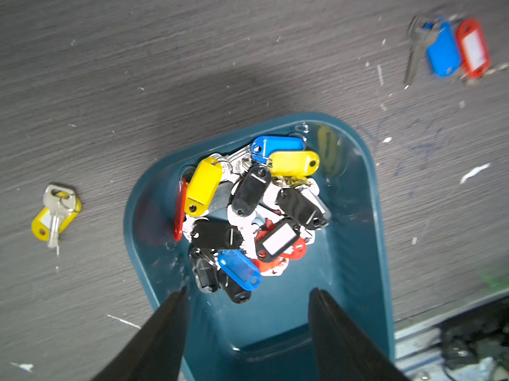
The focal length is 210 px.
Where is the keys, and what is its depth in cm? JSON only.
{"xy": [248, 209], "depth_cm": 18.3}
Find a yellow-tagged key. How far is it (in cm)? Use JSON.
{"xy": [55, 214], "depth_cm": 18.0}
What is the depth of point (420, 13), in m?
0.184
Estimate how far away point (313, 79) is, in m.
0.185
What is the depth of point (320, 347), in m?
0.084
